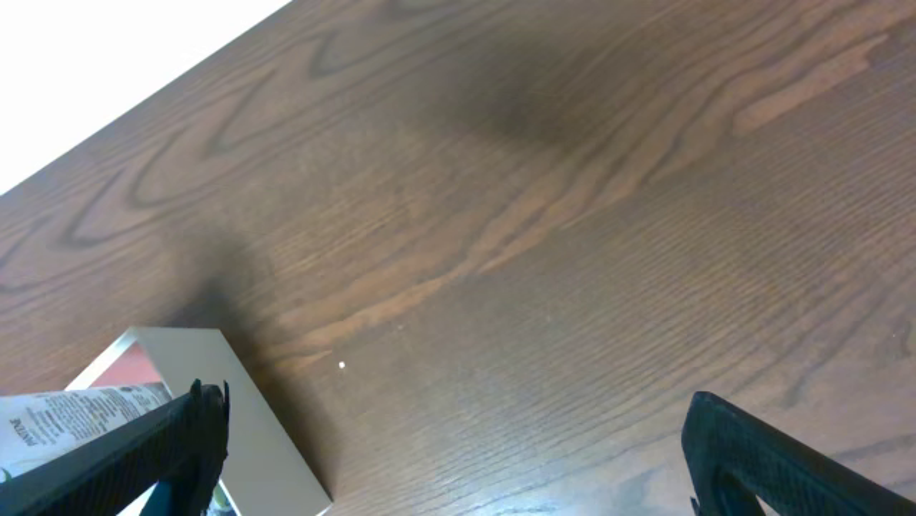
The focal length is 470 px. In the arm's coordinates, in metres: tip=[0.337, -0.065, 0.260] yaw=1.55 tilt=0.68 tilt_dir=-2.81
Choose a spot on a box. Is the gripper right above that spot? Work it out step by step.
Box: at (169, 356)
Where the gripper would land: (550, 373)
Offset right in the picture: about -0.280 m
Offset up in the picture: about 0.010 m
Picture right, in the arm's axes = (cos(yaw), sin(yaw)) = (cos(1.55), sin(1.55)) = (0.021, 1.000)
Picture up, in the arm's axes = (-sin(yaw), cos(yaw)) = (-1.000, 0.021)
Move = offset right * picture right + offset up * picture up = -0.280 * (0.021, 1.000) + 0.010 * (-1.000, 0.021) = (-0.016, -0.280) m
Goal = tip + move = (0.337, -0.065) + (-0.016, -0.280) = (0.321, -0.345) m
Length of the move = sqrt((-0.016)^2 + (-0.280)^2) = 0.280 m
Lined up (within 0.02 m)? 0.280 >= 0.02, so no
